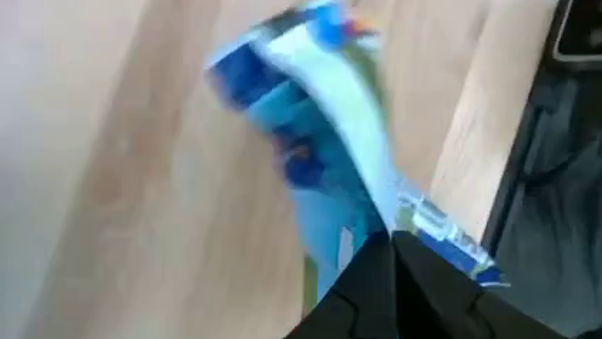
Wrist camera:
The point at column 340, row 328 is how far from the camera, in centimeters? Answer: The point at column 340, row 328 has a depth from the camera of 6.3cm.
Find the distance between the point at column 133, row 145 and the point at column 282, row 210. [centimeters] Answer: The distance separating the point at column 133, row 145 and the point at column 282, row 210 is roughly 6.2cm.
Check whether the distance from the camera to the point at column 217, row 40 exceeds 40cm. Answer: nope
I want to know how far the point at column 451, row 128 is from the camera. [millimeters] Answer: In camera coordinates, the point at column 451, row 128 has a depth of 225mm.
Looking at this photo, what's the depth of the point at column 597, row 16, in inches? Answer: The point at column 597, row 16 sits 8.5in from the camera.
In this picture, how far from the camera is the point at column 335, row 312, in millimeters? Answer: The point at column 335, row 312 is at a depth of 67mm.
